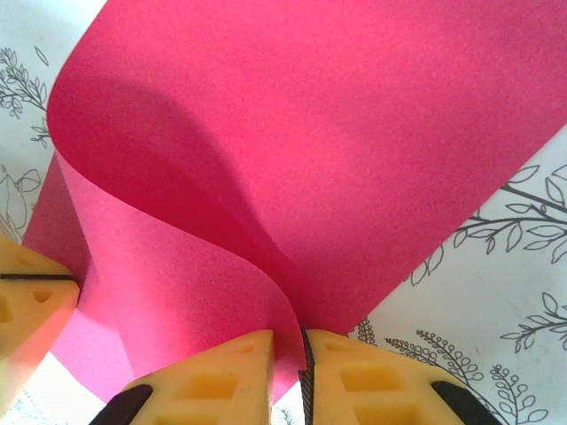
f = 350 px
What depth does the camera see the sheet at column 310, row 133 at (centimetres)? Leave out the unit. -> 7.7
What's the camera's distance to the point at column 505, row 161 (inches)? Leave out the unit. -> 2.7
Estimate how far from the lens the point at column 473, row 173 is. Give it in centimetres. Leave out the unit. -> 7.0
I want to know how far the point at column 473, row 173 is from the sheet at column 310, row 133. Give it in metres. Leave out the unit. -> 0.035
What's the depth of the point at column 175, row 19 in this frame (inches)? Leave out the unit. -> 3.1
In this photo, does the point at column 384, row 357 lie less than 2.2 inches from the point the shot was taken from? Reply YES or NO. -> NO
